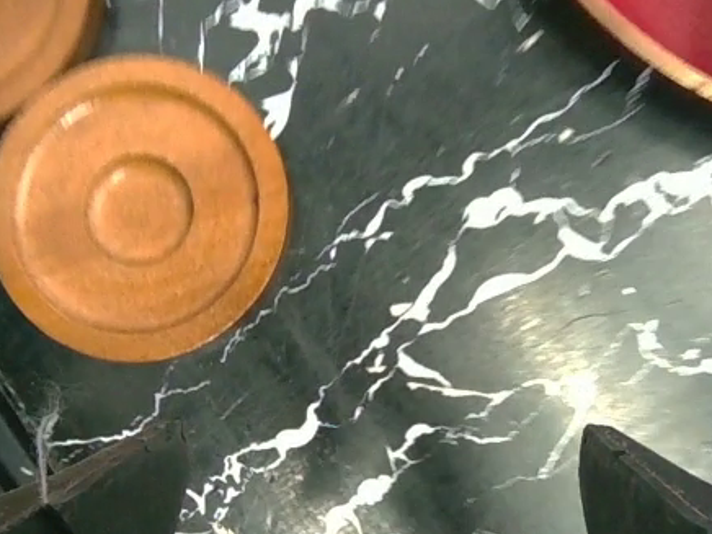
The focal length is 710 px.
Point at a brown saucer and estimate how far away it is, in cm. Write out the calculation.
Location: (137, 190)
Edge pixels: (10, 293), (263, 124)
Size in pixels = √((263 − 10)² + (293 − 124)²) = 304 px
Real size ≈ 10.8 cm
Depth = focal length × real size ÷ size in pixels = 710 × 10.8 ÷ 304 = 25.2 cm
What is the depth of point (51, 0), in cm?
25.4
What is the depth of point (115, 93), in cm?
25.3
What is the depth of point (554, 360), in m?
0.26
